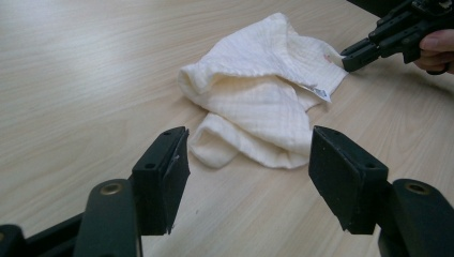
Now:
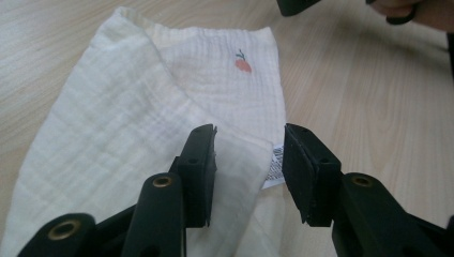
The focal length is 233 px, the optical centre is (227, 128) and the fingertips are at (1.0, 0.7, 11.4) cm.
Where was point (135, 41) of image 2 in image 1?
[280, 21]
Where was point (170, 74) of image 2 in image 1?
[286, 43]
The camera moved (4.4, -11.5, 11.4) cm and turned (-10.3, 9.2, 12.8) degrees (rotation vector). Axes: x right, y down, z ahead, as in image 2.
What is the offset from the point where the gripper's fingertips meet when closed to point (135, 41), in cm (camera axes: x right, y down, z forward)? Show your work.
Match in image 1: (280, 21)
Lens distortion: small
Corrected for the turn = (280, 21) rotated by (10.3, -9.2, -12.8) degrees = (214, -38)
Shift in x = 214 - 135 = 79 px
Pixels from centre = 214 - 227 = -13 px
Depth = (focal length * move right - pixels from centre * move ahead) / shift = (233 * 4.4 - (-13) * 11.4) / 79 = (1025.2 - (-148.2)) / 79 = 1173.4 / 79 = 14.9 cm
Right of the camera = (x - centre x) * depth / focal length = (135 - 227) * 14.9 / 233 = -5.9 cm
Down from the camera = (y - centre y) * depth / focal length = (41 - 128) * 14.9 / 233 = -5.6 cm
Offset = (right, down, depth) - fingertips = (-5.9, -5.6, 14.9) - (1.0, 0.7, 11.4) = (-6.9, -6.3, 3.5) cm
If I closed now, would that point be between the fingertips? no
